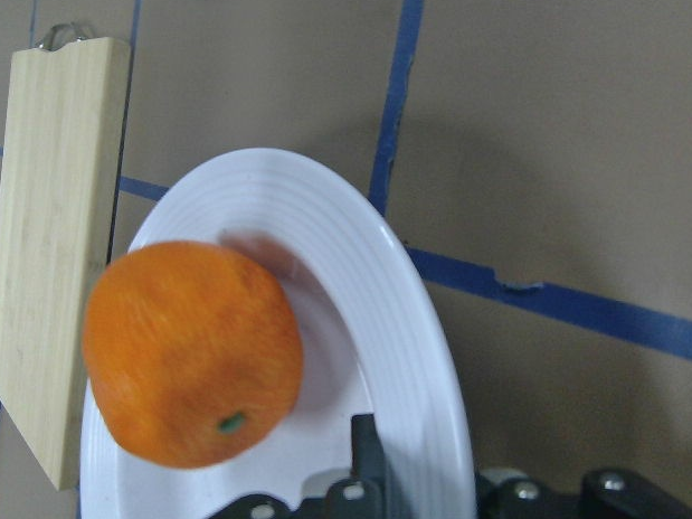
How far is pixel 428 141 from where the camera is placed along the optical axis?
7.31 inches

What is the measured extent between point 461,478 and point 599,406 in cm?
5.2

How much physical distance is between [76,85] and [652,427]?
411 millimetres

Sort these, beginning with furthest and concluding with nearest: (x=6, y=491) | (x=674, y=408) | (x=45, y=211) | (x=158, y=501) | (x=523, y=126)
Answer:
(x=6, y=491)
(x=45, y=211)
(x=158, y=501)
(x=523, y=126)
(x=674, y=408)

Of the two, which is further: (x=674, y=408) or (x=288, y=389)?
(x=288, y=389)

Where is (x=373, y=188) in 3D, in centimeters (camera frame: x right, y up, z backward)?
(1.1, 2.8, -20.2)

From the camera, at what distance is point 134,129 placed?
13.51 inches

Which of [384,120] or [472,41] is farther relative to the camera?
[384,120]

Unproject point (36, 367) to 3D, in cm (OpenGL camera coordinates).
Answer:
(-25.4, -8.9, -42.7)

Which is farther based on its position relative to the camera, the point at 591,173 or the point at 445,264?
the point at 445,264

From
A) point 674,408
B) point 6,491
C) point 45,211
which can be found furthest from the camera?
point 6,491

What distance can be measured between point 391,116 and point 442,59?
0.089 feet

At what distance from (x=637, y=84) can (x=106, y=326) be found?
17.4 cm

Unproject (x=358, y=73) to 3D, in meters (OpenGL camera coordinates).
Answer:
(0.005, 0.075, -0.210)

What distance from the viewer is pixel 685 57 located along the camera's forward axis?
0.435ft

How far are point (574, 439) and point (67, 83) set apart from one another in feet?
1.361

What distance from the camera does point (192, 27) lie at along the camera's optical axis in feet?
0.974

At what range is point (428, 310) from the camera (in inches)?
5.12

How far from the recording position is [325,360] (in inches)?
7.47

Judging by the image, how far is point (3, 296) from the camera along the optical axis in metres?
0.502

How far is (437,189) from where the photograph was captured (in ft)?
0.599

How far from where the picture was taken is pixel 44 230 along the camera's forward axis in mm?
422

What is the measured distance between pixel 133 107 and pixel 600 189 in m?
0.302
